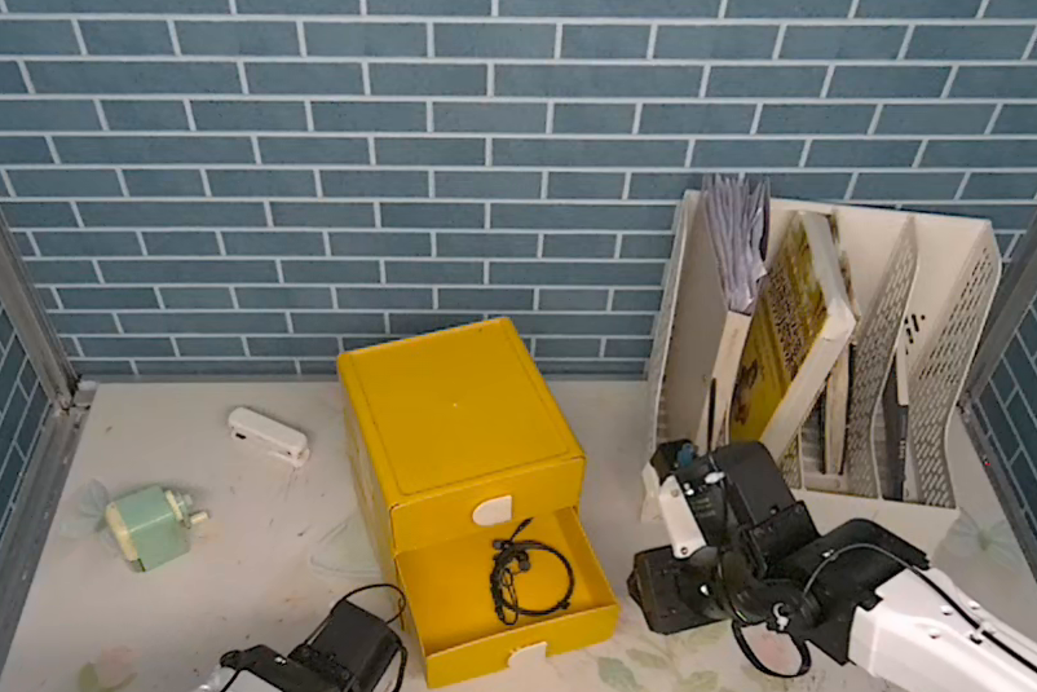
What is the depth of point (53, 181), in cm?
104.5
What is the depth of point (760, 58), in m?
0.945
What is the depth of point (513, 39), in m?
0.925
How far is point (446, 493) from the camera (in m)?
0.843
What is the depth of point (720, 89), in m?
0.968
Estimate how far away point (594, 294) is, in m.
1.164
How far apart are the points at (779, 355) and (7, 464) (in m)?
0.908
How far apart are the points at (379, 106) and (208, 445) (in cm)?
45.8
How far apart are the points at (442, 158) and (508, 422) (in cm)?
32.8
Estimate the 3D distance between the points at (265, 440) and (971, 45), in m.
0.857
